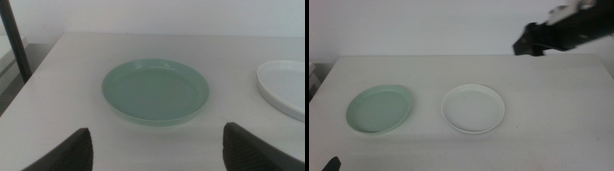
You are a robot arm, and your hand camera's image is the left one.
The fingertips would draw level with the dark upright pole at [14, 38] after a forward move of 10.6 inches.
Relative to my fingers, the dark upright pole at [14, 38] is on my left.
